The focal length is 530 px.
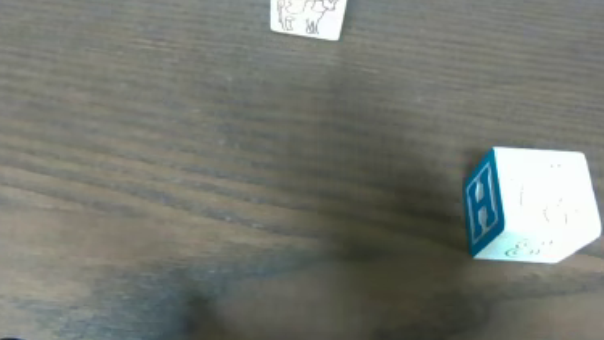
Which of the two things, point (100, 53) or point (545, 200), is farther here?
point (100, 53)

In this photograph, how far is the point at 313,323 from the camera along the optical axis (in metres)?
0.178

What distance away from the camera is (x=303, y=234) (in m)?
0.191

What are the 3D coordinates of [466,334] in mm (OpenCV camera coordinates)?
(56, 56, 181)

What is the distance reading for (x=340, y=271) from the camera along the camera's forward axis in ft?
0.612

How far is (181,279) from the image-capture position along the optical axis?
0.592 ft

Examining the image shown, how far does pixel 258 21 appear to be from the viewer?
0.233m

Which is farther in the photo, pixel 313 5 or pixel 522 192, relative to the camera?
pixel 313 5

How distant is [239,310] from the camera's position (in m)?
0.178

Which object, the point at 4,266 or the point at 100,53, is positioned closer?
the point at 4,266

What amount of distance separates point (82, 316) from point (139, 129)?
0.074 metres

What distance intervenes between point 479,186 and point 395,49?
0.253 ft

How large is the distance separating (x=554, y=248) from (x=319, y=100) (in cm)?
10.2

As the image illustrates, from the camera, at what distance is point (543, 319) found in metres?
0.186

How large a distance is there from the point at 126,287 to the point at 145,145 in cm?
5.6

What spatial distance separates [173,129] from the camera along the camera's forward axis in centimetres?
20.6

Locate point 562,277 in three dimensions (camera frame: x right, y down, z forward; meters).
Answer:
(0.094, 0.039, 0.193)

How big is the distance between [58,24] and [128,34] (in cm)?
3.1

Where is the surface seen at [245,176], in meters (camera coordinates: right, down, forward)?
(-0.022, 0.003, 0.199)

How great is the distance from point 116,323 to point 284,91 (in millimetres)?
111

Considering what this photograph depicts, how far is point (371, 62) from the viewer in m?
0.228
